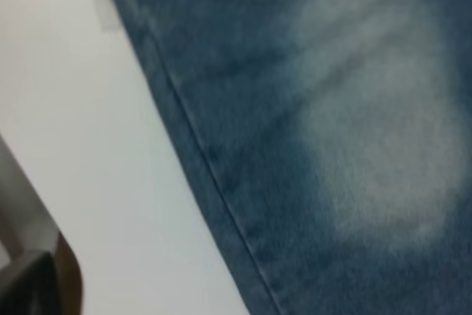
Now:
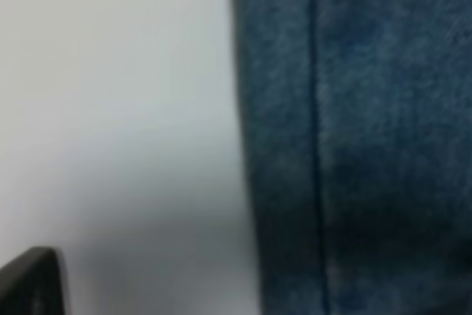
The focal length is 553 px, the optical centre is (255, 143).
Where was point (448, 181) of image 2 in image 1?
[293, 226]
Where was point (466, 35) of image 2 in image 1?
[273, 174]
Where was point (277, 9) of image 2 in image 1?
[206, 187]
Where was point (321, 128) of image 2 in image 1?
[236, 221]
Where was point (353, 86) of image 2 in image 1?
[241, 203]
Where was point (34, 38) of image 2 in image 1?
[131, 222]
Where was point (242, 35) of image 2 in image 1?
[197, 199]
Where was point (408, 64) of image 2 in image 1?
[257, 189]
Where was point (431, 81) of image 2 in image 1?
[268, 192]
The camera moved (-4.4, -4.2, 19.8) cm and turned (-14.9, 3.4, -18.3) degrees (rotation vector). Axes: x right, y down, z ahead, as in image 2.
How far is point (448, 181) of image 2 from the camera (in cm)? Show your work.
Same point in image 1: (293, 226)
Lens distortion: small
With the camera's turn undone = (293, 226) rotated by (14.9, -3.4, 18.3) degrees = (255, 86)
Disparity in x = 255 - 448 = -193 px
Pixels from centre = 255 - 255 = 0 px
Depth = (focal length * move right - pixels from centre * move ahead) / disparity = (553 * (-4.4) - 0 * 19.8) / (-193) = (-2433.2 - 0) / (-193) = -2433.2 / (-193) = 12.6 cm
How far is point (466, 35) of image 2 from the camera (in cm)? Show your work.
Same point in image 1: (273, 174)
Lens distortion: small
With the camera's turn undone = (273, 174) rotated by (14.9, -3.4, 18.3) degrees = (253, 30)
Disparity in x = 253 - 466 = -213 px
Pixels from centre = 253 - 255 = -2 px
Depth = (focal length * move right - pixels from centre * move ahead) / disparity = (553 * (-4.4) - (-2) * 19.8) / (-213) = (-2433.2 - (-39.6)) / (-213) = -2393.6 / (-213) = 11.2 cm
